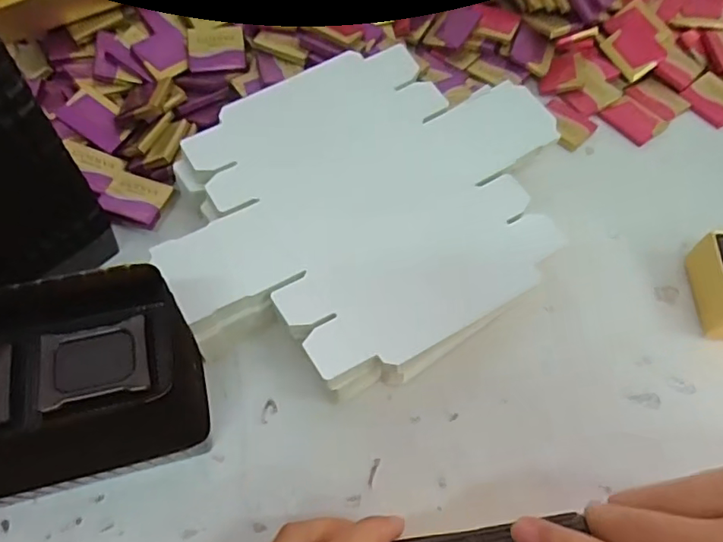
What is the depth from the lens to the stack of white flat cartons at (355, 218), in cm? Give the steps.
Edge pixels: (154, 247), (561, 244)
Physical span across the view ≈ 23.9 cm
Span in the image = √((561 − 154)² + (247 − 244)²) = 407 px
Focal length ≈ 560 px
Depth = focal length × physical span / span in the image = 560 × 23.9 / 407 = 32.9 cm
